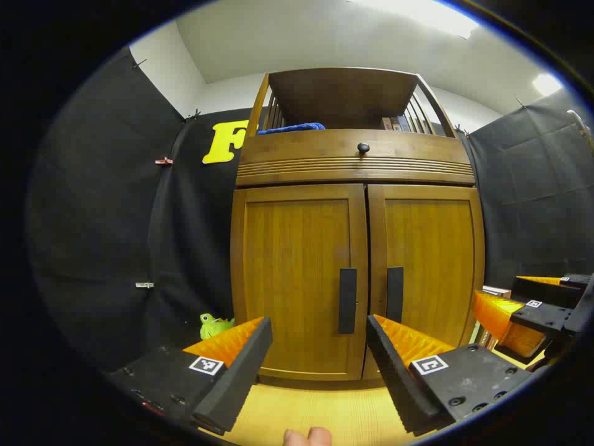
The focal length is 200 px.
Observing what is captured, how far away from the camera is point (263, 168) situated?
0.428m

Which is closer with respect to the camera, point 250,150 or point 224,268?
point 250,150

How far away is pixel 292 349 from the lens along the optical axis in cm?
36.4

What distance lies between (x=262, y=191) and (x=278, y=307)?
0.279 meters

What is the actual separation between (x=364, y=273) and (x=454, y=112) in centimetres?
172.1

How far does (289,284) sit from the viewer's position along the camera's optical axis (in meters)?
0.382

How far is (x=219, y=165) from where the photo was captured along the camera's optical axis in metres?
0.949

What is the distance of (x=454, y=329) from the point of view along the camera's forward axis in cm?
28.6

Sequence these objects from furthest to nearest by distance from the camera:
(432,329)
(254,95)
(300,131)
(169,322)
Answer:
(254,95)
(169,322)
(300,131)
(432,329)

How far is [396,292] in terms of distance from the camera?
301 mm

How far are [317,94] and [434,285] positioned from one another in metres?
0.868

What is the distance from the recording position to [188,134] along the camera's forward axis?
98.7 centimetres

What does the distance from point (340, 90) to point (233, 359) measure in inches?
35.79

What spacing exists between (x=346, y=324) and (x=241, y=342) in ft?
0.918

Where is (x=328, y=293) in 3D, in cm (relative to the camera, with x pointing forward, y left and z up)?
(36.6, -6.1, -15.8)

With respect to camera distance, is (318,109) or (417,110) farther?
(318,109)

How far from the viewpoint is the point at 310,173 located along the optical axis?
405 mm

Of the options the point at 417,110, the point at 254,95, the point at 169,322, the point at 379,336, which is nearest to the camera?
the point at 379,336

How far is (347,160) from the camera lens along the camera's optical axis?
39.7cm

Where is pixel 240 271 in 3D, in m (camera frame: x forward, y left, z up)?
(0.393, 0.120, -0.113)

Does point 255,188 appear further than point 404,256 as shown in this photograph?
Yes

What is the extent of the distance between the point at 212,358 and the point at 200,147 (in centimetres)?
117.8

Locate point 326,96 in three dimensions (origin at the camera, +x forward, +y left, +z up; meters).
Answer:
(0.673, -0.107, 0.610)
